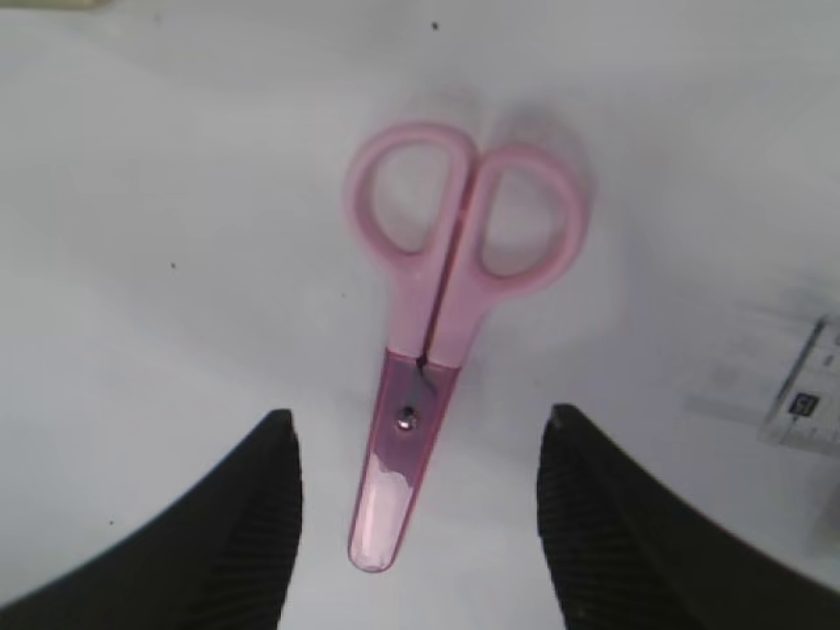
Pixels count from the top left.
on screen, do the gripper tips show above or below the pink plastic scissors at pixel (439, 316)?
below
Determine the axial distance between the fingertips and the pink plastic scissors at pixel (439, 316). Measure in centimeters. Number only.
3.8
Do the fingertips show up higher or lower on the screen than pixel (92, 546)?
higher
